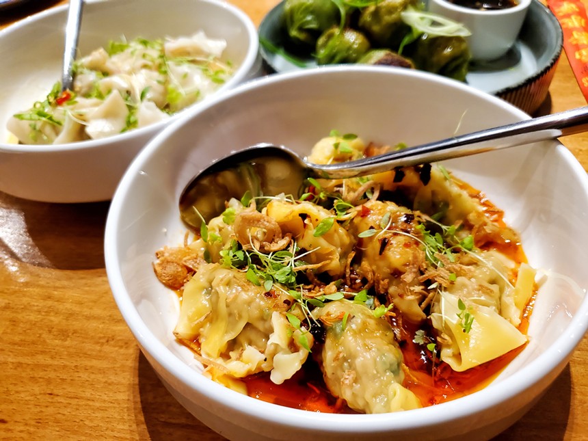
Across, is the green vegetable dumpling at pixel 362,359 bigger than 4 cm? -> Nope
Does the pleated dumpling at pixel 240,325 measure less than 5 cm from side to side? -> Yep
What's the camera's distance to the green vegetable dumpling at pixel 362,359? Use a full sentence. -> The camera is separated from the green vegetable dumpling at pixel 362,359 by 22.2 cm.
